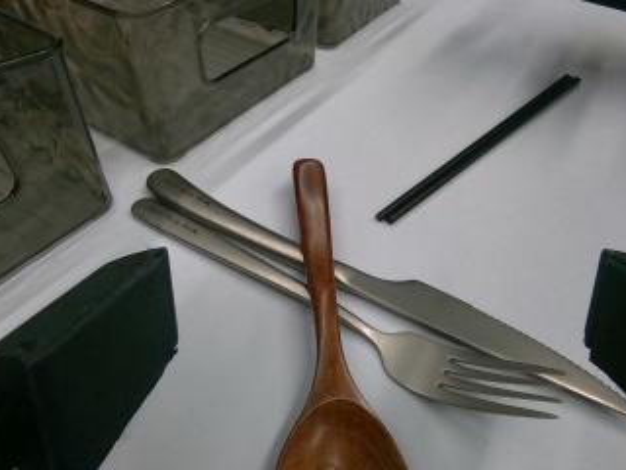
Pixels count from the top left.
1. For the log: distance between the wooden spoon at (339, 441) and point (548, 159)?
8.8 inches
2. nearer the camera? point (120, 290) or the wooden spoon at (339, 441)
point (120, 290)
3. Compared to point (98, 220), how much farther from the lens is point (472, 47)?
6.0 inches
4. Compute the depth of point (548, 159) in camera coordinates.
10.2 inches
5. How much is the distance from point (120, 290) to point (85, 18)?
6.7 inches
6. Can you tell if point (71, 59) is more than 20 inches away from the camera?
nope
